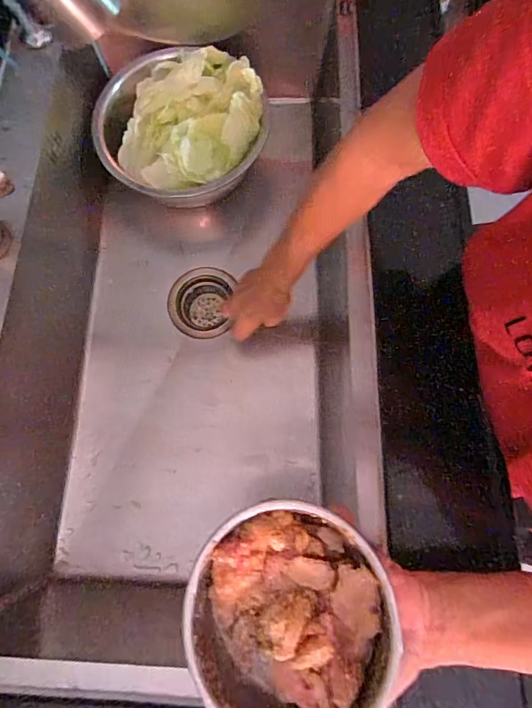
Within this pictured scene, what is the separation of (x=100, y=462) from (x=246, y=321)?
28.2cm

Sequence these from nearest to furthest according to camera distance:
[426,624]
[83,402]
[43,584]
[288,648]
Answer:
[288,648]
[426,624]
[43,584]
[83,402]

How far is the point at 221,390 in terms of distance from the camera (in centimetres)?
64.1

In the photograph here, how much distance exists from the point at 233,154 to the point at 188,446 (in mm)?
415

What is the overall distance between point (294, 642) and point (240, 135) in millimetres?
573

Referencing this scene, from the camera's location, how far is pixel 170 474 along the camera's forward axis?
612 mm

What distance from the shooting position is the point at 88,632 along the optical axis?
446 millimetres

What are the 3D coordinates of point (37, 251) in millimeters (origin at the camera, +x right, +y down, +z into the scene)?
(-333, -150, 619)

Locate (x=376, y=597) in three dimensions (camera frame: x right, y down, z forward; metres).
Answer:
(0.067, 0.147, 0.300)

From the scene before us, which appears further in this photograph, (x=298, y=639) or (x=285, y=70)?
(x=285, y=70)

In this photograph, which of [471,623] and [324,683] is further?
[471,623]

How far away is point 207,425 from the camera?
2.041ft

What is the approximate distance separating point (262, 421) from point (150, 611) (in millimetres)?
247

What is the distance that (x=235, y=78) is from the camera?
56.3 cm

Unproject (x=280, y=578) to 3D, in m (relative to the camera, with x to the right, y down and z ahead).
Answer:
(0.008, 0.142, 0.309)

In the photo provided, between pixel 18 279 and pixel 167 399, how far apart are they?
27.5 centimetres

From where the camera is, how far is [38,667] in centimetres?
39.4

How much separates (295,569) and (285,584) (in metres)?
0.014

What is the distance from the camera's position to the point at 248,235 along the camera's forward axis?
779 millimetres

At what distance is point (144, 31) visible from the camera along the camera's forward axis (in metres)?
0.612

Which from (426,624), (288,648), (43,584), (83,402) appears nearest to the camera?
(288,648)

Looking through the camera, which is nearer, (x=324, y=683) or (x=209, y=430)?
(x=324, y=683)

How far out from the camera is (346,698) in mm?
286
